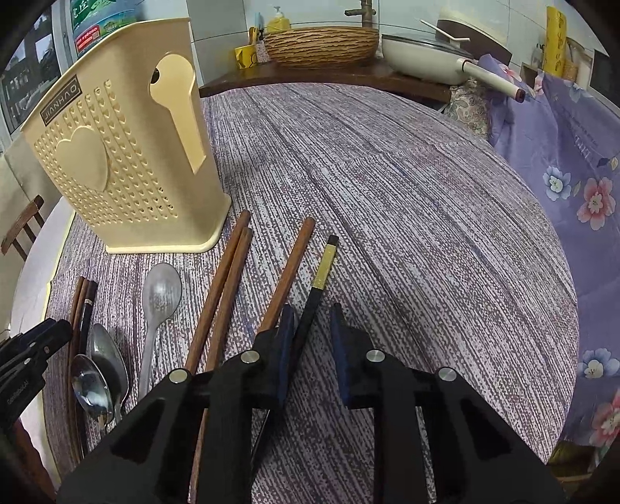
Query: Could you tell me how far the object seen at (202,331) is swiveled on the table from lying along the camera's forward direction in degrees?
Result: 13
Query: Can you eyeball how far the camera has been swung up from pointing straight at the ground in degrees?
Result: 37
